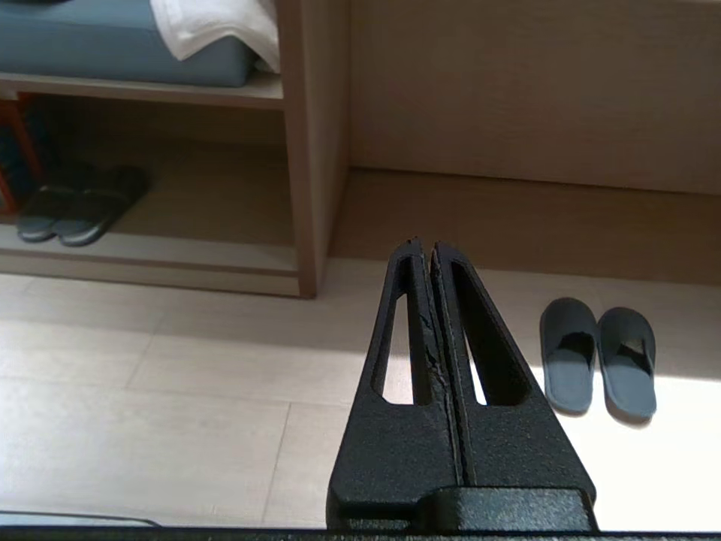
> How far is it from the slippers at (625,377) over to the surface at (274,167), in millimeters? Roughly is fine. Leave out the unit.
938
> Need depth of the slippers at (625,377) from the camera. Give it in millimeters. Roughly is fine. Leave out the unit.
856
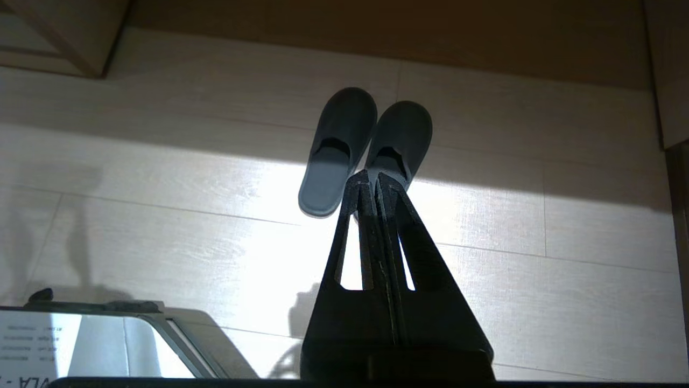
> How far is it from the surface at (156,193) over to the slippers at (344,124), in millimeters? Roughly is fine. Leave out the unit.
385
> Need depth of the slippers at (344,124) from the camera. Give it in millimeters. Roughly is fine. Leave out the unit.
643
